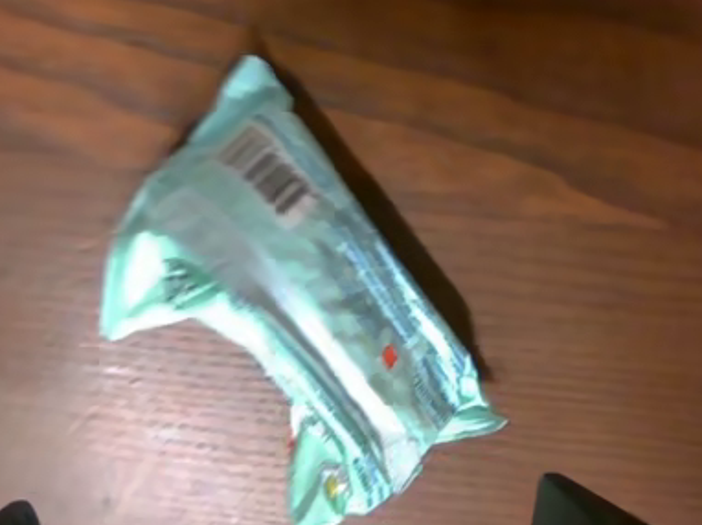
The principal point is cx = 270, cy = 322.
What are the coordinates, in millimeters, of the green packet in a camera-centered frame with axes x right, y down, z forward?
Answer: (-4, -16, 142)
Determine the vector, in millimeters, from the camera's origin to the small barcode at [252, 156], with components along x right, y down, z forward.
Answer: (-4, -41, 147)
